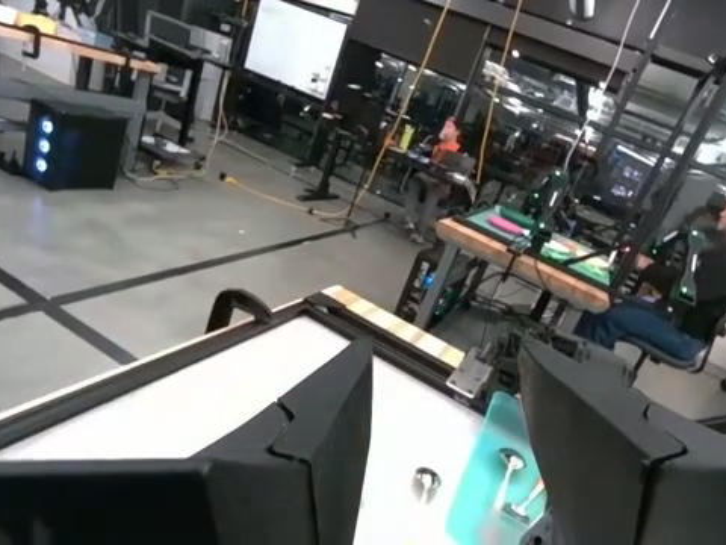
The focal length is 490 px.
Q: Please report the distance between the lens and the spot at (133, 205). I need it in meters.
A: Roughly 3.319 meters from the viewpoint.
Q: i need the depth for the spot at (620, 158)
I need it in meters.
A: It's about 3.095 meters away.
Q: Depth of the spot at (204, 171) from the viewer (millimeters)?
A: Roughly 4540 millimeters.
